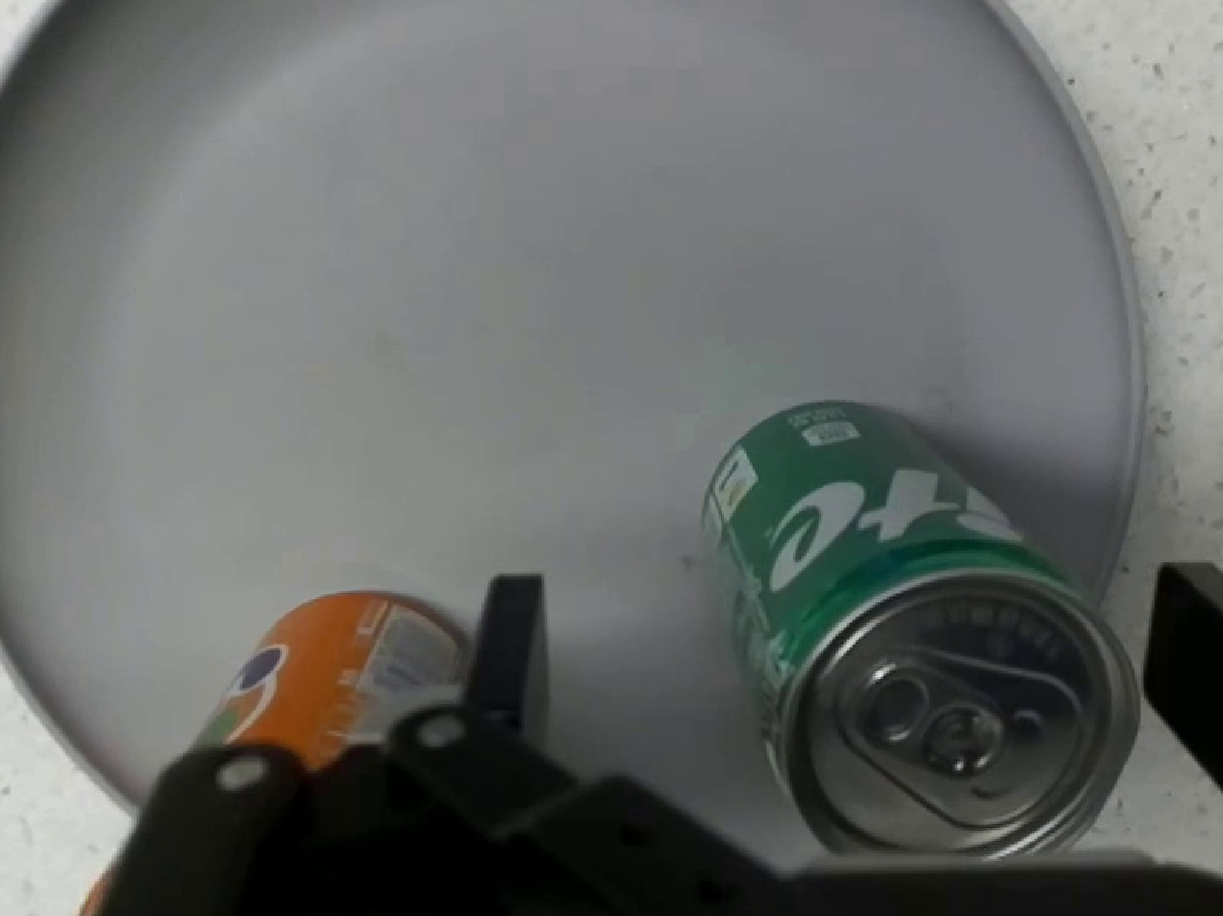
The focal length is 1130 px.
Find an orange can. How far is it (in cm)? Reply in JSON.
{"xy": [356, 659], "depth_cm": 23.4}
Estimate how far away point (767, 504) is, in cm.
21.8
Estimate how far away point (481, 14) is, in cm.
23.1
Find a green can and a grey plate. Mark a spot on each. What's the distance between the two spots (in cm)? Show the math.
Green can: at (931, 659), depth ≈ 17.2 cm
Grey plate: at (432, 220), depth ≈ 24.3 cm
Difference across the image ≈ 12.2 cm
Depth difference = 24.3 − 17.2 = 7.1 cm
Straight-line distance = √(difference across the image² + depth difference²) = √(12.2² + 7.1²) = 14.1 cm
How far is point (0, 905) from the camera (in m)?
0.291
